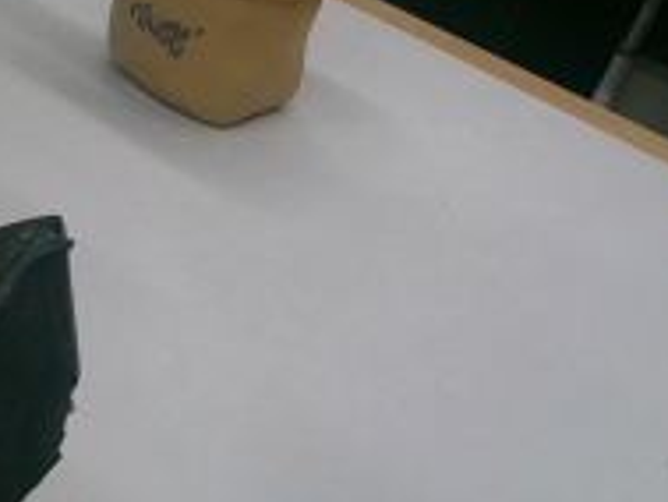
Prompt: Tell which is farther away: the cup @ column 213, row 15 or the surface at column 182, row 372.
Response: The cup @ column 213, row 15

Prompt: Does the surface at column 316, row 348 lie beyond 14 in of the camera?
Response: Nope

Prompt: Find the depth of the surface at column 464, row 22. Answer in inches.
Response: About 71.2 in

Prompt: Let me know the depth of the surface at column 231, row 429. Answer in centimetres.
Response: About 19.7 cm

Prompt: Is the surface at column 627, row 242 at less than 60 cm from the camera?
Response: Yep

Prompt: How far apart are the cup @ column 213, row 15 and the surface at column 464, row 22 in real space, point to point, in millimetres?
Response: About 1629 mm

